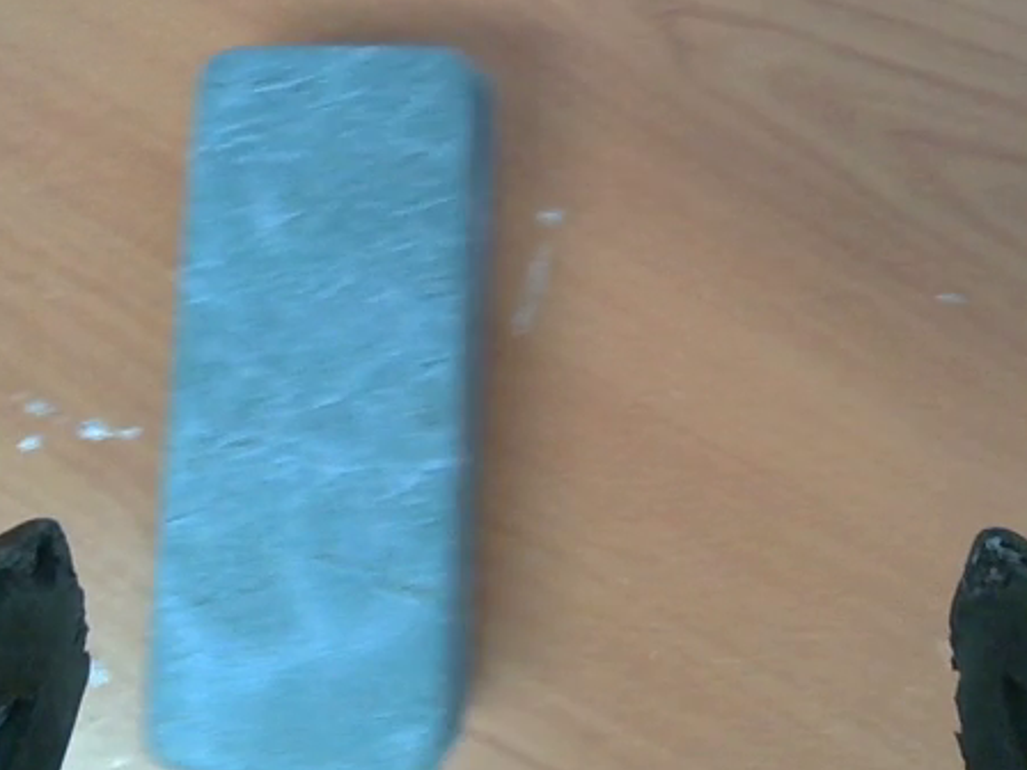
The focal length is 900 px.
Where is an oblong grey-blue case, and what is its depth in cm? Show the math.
Location: (310, 635)
Edges: (172, 405), (476, 419)
Span in pixels = √((476 - 172)² + (419 - 405)²) = 304 px
Physical span ≈ 6.7 cm
Distance from the camera = focal length · physical span / span in pixels = 900 · 6.7 / 304 = 19.8 cm
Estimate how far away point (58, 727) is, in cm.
9.3
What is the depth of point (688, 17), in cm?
23.9
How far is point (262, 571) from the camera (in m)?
0.19
